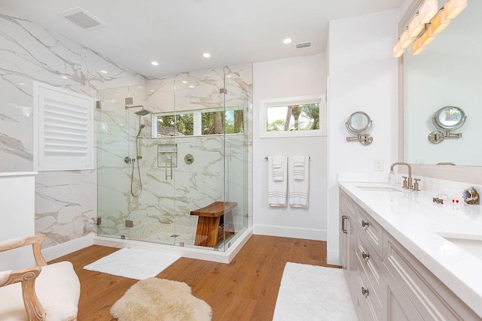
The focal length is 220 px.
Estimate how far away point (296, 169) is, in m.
3.154
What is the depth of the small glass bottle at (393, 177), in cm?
210.4
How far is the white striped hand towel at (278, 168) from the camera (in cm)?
322.5
